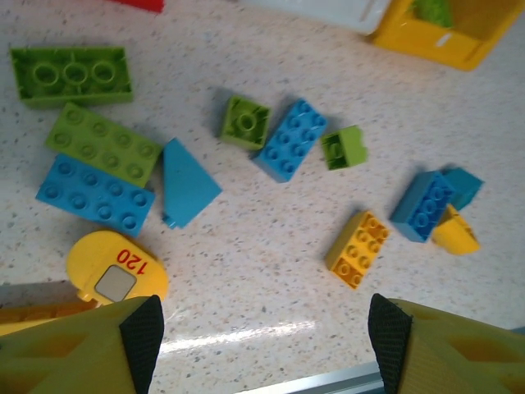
To push the green lego seen at [88, 75] off the nearer of the photo's left and right edges, which side of it do I poke, right or left? right
Turn the image a quarter turn anticlockwise: which of the green lego seen at [88, 75] or the orange lego seen at [349, 258] is then nearer the left-hand edge? the green lego
To push the green lego seen at [88, 75] away from the blue lego seen at [303, 125], which side of the green lego seen at [88, 75] does my hand go on, left or right, from the camera's view? right
Is the pixel column number of the orange lego seen at [349, 258] higher than that of the image's centre column? yes
With the picture turned half a revolution, where would the gripper lie relative to the orange lego seen at [349, 258], right or left? right
